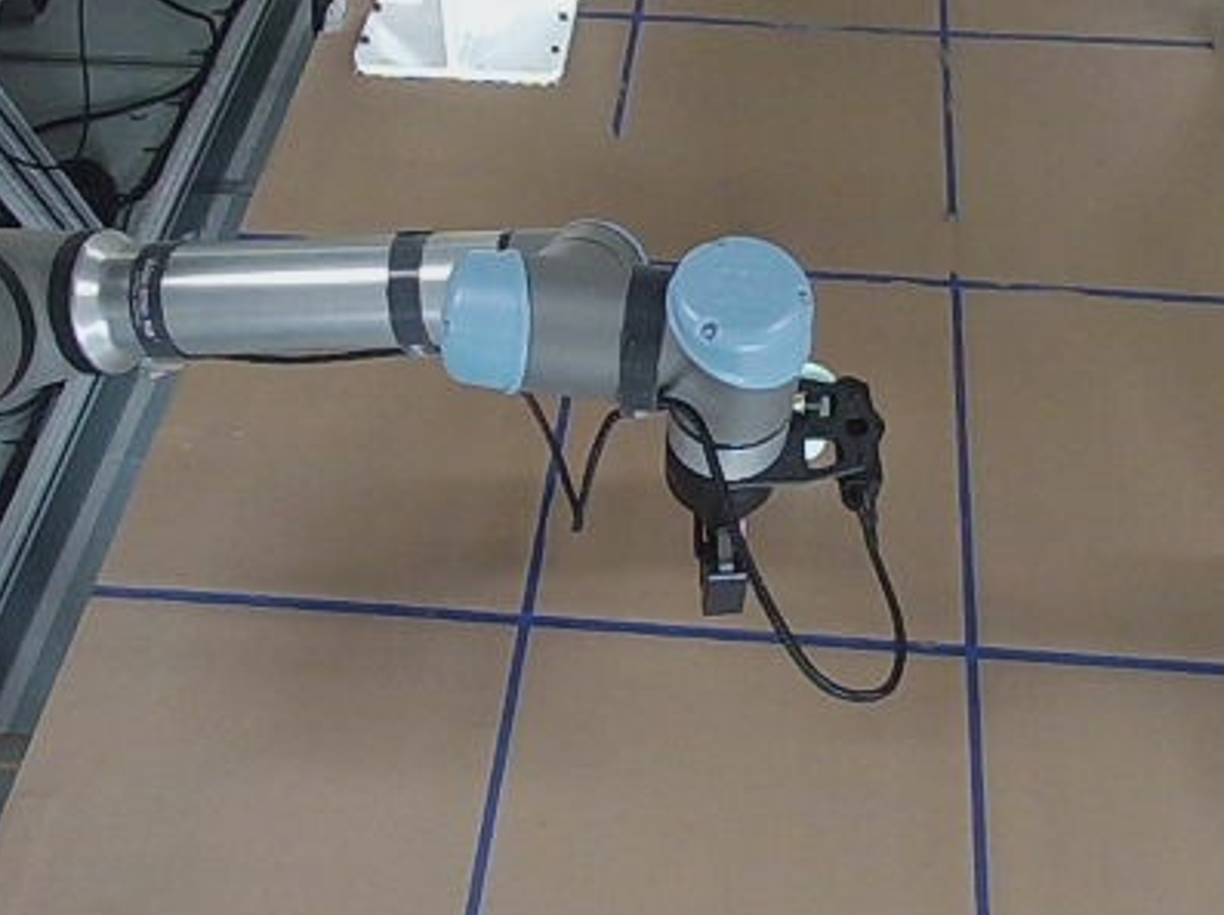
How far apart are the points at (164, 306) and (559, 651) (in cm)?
46.8
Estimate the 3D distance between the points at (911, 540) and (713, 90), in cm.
62.3
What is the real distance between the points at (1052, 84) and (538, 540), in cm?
83.9
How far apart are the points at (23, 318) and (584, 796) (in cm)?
56.2
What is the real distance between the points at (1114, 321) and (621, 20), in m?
0.732
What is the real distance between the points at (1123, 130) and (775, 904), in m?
0.943
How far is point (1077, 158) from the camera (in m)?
1.346
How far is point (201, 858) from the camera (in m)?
0.914
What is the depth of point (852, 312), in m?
1.215
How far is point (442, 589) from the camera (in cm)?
103.9
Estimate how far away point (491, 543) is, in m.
1.069
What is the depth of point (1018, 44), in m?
1.460
